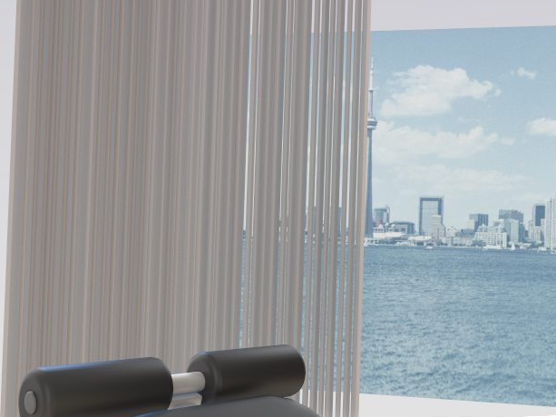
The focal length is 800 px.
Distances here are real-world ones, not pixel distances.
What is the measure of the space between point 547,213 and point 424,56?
7934 mm

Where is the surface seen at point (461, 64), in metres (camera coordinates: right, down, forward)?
(7.26, -5.70, 31.55)

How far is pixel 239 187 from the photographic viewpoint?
2.62m

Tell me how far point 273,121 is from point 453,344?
29.7 m

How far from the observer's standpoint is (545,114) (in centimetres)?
3046

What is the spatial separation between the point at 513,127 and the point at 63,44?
30.0 meters

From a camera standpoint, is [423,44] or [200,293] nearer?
[200,293]

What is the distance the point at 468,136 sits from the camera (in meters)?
31.3

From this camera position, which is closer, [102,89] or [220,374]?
[220,374]

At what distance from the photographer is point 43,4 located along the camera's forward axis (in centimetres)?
250

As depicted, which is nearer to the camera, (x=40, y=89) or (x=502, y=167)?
(x=40, y=89)

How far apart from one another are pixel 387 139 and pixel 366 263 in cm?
508

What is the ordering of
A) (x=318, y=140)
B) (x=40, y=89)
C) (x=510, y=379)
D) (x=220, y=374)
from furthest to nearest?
1. (x=510, y=379)
2. (x=318, y=140)
3. (x=40, y=89)
4. (x=220, y=374)

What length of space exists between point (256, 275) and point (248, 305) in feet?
0.33

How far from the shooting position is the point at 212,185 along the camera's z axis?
8.49 feet

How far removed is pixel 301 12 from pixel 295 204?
645 millimetres

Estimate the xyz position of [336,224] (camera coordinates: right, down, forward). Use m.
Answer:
(0.20, 0.05, 2.70)

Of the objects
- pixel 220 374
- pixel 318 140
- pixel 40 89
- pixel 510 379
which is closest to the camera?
pixel 220 374

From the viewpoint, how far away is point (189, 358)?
2582 millimetres

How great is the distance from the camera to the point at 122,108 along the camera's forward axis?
8.37ft

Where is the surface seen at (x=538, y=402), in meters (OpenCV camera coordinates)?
(9.96, 7.46, 29.92)

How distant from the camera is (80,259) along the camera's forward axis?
2.52m

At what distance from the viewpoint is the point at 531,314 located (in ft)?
99.0
